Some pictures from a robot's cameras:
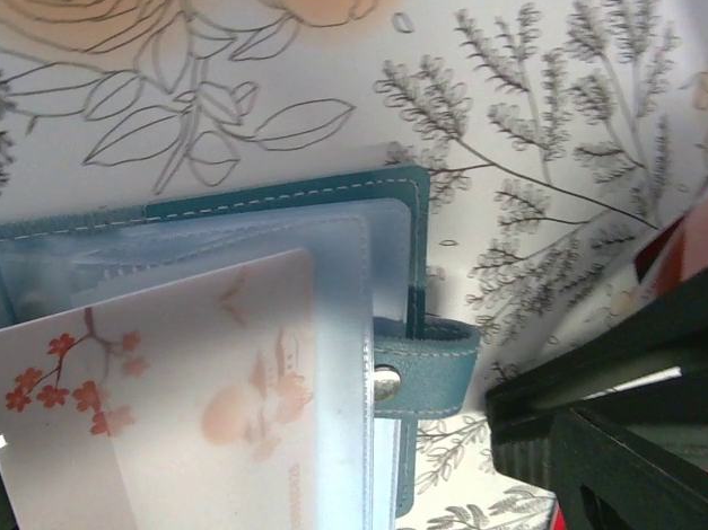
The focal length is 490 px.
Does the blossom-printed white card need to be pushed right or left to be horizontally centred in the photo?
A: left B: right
B
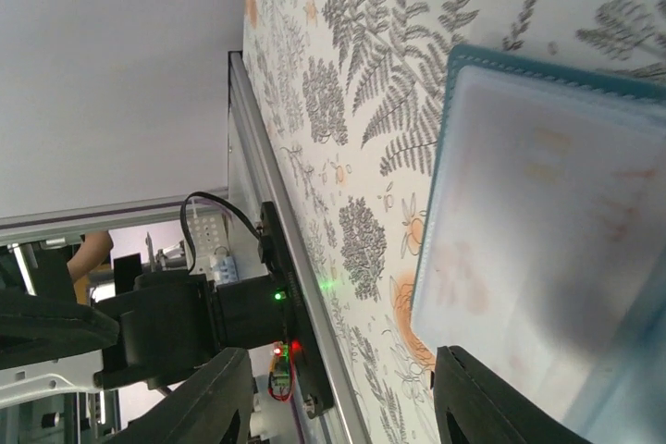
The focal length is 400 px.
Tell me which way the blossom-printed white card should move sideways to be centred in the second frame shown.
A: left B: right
A
